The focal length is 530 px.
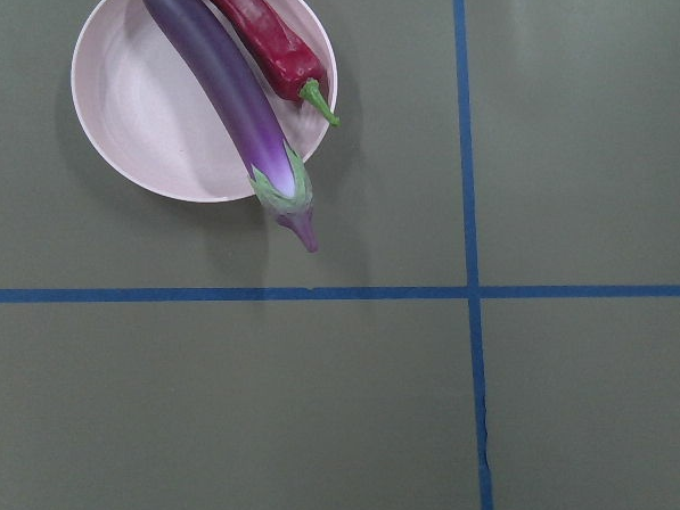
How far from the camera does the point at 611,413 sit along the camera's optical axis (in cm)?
43.5

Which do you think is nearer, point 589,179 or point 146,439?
point 146,439

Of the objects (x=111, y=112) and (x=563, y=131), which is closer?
(x=111, y=112)

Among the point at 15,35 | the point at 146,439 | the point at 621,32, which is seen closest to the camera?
the point at 146,439

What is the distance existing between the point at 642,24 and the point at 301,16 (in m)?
0.319

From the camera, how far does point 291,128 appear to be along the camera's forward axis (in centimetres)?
43.1

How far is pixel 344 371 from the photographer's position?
1.364 feet

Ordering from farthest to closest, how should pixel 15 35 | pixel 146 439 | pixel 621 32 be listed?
1. pixel 621 32
2. pixel 15 35
3. pixel 146 439

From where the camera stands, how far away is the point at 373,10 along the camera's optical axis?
0.458 m

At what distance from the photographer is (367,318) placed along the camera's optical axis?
16.66 inches

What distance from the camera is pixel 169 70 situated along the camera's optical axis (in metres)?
0.428

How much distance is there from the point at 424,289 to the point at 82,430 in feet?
0.919

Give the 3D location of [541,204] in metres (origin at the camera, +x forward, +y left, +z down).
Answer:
(0.452, -0.173, -0.043)

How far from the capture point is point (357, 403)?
41.4 centimetres

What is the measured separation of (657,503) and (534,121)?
334 millimetres

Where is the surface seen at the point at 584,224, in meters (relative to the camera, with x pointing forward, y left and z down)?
(0.454, -0.211, -0.026)

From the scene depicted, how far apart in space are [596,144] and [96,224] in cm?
42.5

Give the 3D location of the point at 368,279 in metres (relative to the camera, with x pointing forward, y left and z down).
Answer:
(0.427, -0.023, 0.020)

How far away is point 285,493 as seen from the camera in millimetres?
399

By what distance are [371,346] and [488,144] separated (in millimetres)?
200

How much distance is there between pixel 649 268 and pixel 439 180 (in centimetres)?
19.9

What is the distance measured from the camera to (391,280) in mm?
429
